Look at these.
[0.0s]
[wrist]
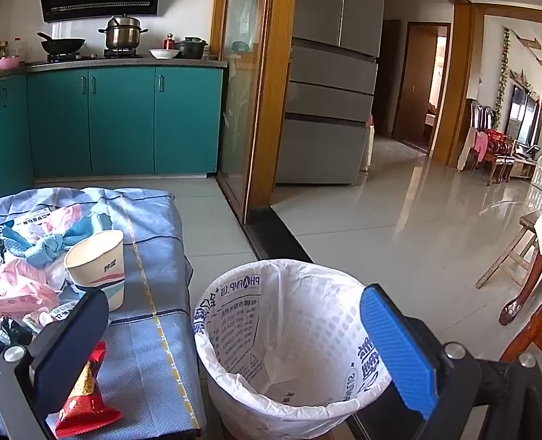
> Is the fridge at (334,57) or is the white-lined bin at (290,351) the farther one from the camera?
The fridge.
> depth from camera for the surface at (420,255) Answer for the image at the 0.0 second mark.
154 cm.
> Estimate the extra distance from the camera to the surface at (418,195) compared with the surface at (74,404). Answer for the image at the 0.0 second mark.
221 cm.
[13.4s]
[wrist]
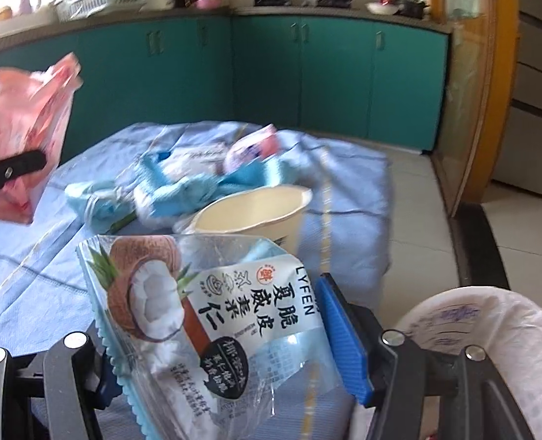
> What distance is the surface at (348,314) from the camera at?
9 cm.
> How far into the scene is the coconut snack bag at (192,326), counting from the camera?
8 cm.
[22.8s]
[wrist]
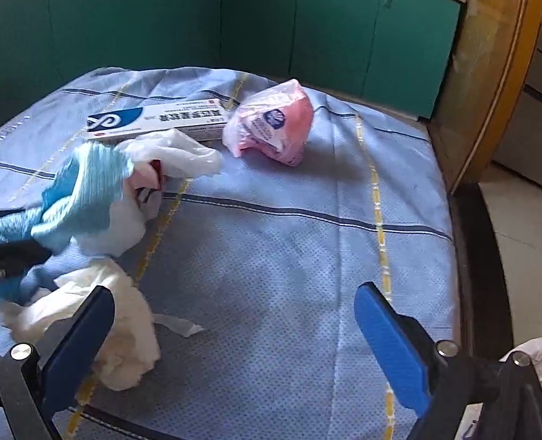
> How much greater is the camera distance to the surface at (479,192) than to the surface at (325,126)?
83 cm.
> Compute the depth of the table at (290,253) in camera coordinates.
20 cm.
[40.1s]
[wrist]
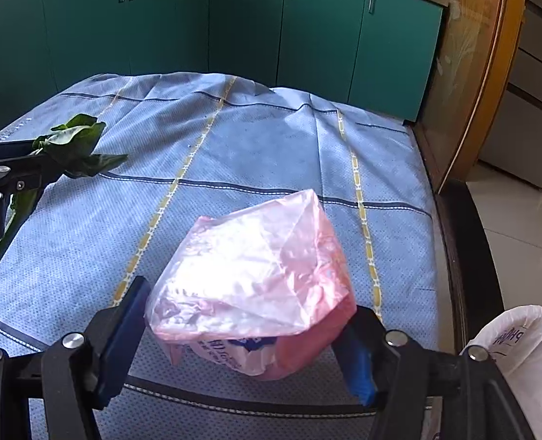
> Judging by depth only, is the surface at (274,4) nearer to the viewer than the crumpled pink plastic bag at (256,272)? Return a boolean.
False
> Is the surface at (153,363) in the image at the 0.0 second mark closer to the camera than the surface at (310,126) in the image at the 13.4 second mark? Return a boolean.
True
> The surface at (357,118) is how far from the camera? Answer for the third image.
33 cm.
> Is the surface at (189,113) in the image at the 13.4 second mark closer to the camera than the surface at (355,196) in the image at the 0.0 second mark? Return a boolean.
True
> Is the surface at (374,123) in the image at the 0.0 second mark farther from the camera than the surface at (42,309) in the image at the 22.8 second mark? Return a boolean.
True
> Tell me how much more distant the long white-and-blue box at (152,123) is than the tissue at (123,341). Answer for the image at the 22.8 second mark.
12 cm.
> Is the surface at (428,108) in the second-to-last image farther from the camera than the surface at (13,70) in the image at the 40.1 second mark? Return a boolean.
True
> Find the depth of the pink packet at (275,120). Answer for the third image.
22 cm.
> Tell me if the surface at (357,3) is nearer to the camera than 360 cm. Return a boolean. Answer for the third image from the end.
True
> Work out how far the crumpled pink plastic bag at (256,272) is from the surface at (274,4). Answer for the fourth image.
166 cm.
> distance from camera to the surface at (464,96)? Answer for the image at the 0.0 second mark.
323 cm.
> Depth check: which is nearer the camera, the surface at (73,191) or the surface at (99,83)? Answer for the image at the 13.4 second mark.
The surface at (73,191).
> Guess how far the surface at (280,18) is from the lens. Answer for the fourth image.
134 cm.
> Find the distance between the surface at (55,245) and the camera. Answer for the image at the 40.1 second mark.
18 cm.
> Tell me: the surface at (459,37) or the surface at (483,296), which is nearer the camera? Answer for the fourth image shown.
The surface at (483,296).
